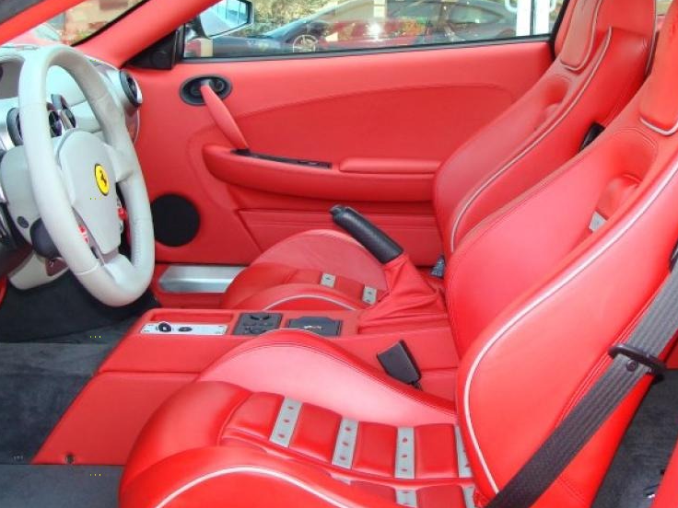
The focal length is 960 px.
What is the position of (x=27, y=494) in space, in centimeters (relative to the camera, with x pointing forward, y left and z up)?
(205, 65, -50)

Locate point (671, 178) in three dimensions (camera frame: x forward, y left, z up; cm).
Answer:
(122, -43, 10)

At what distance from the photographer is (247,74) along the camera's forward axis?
2.92 meters

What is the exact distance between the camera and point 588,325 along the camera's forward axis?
1.24 metres

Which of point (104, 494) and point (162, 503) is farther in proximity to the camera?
point (104, 494)

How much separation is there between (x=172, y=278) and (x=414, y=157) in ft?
2.76

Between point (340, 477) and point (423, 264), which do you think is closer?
point (340, 477)

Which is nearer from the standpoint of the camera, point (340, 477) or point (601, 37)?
point (340, 477)

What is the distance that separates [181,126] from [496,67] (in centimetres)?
97

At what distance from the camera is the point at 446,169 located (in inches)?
95.0

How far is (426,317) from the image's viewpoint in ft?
6.89

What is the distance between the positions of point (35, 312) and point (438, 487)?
4.41 ft

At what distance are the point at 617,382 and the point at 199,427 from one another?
68 centimetres

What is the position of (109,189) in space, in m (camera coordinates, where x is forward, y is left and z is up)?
(1.76, 0.42, 0.12)

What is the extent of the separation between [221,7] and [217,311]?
1072 millimetres

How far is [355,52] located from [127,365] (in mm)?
1324

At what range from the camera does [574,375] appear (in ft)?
4.11

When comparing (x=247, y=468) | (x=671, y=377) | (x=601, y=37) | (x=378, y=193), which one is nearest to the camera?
(x=247, y=468)

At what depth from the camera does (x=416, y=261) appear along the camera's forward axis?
2.97m

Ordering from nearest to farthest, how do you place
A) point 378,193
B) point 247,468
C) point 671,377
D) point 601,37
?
point 247,468, point 671,377, point 601,37, point 378,193

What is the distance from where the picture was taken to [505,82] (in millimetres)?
2854

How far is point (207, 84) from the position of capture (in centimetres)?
290

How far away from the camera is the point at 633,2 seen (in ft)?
6.69
